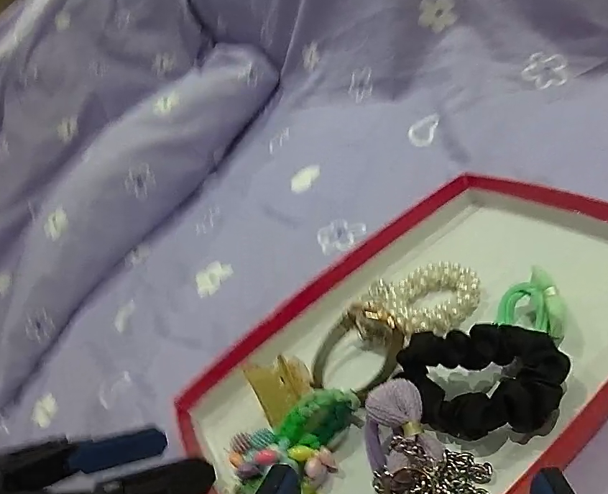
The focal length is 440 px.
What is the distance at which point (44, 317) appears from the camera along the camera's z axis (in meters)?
0.547

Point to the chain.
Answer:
(438, 490)

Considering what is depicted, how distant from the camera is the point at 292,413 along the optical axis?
23.0cm

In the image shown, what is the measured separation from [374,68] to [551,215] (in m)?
0.323

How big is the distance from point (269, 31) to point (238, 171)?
0.255 m

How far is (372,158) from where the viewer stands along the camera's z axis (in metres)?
0.453

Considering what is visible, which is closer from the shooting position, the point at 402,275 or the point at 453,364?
the point at 453,364

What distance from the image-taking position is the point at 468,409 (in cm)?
16.9

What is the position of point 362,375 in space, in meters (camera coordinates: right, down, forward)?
(0.034, 0.075, 0.250)

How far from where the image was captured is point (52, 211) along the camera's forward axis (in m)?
0.607

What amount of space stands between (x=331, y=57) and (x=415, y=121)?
206 millimetres

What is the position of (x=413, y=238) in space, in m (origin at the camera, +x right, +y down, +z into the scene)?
(0.082, -0.007, 0.331)

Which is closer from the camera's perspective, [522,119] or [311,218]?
[522,119]

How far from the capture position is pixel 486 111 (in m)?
0.379

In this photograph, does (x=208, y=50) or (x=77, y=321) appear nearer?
(x=77, y=321)

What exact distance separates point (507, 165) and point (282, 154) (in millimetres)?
322

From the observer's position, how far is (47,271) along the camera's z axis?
1.834ft

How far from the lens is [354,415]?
0.225 meters
